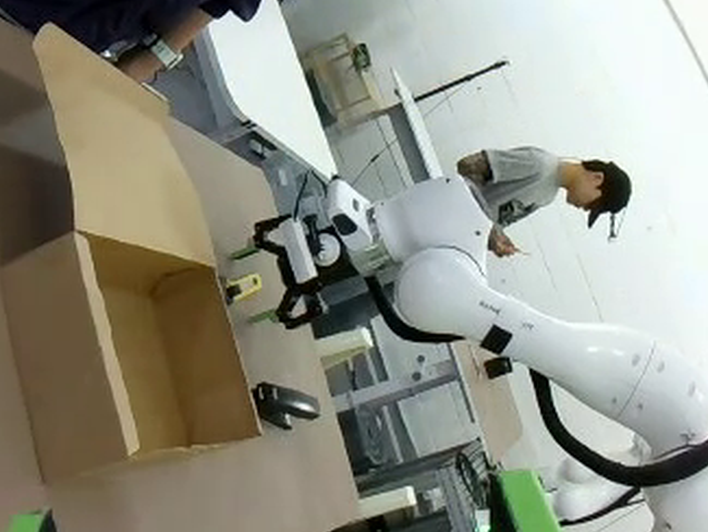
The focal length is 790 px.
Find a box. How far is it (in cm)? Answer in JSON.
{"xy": [157, 304], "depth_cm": 84.6}
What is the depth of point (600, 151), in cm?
382.4
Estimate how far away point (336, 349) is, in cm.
165.8
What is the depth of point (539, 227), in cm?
392.6
